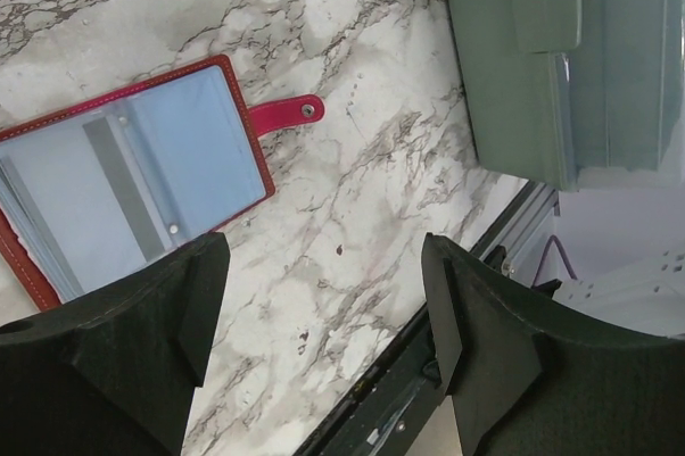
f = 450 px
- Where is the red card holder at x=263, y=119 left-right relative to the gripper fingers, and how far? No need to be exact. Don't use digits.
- left five centimetres
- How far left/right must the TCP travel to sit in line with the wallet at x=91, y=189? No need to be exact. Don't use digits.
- left thirteen centimetres
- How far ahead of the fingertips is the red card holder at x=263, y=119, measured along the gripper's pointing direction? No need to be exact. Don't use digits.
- sixteen centimetres
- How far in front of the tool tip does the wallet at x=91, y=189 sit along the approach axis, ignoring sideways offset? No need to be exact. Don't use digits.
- seven centimetres
